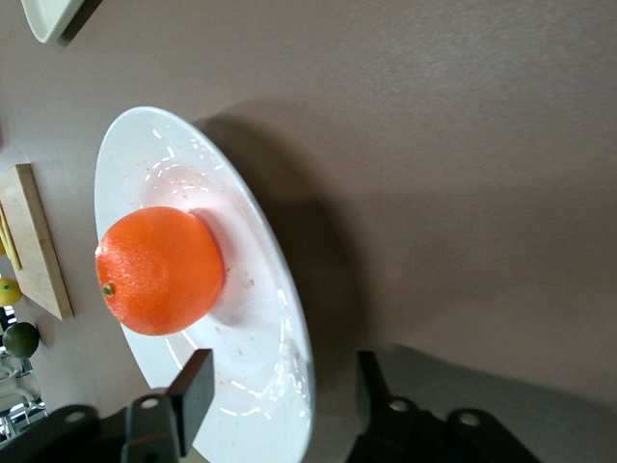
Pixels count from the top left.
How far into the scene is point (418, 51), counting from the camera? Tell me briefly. Along the camera's viewing axis, point (418, 51) is 0.126 m out.
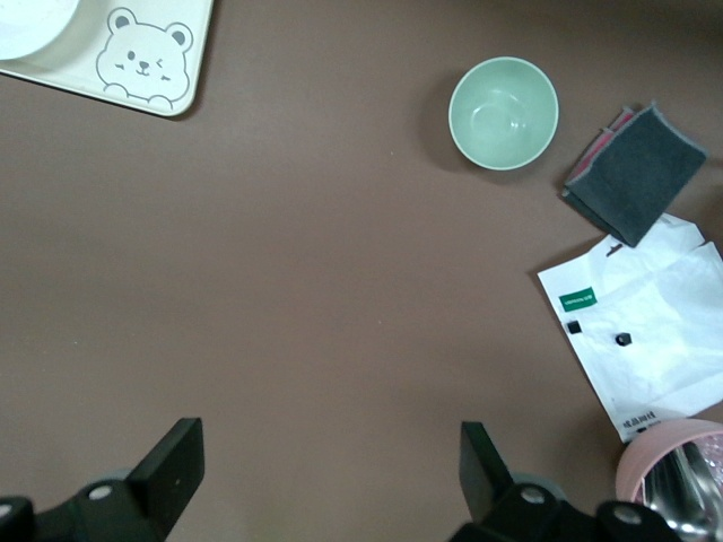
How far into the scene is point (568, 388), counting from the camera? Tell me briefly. Along the camera's viewing axis, point (568, 388) is 0.579 m out.
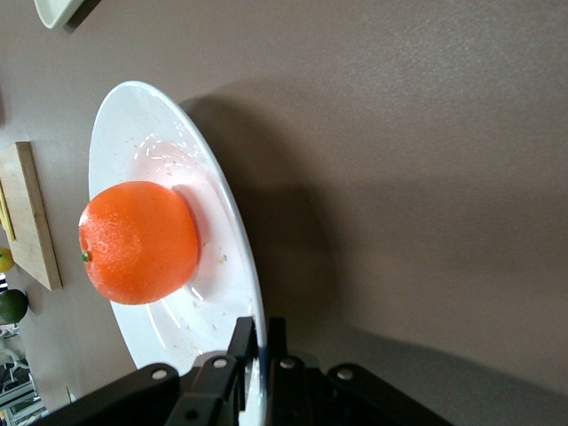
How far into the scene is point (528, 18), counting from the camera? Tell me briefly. Along the camera's viewing axis, point (528, 18) is 0.096 m out.
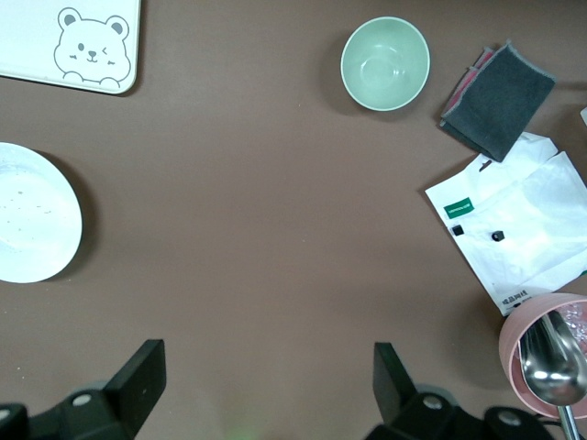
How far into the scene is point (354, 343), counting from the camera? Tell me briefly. Along the camera's viewing axis, point (354, 343) is 0.625 m out.
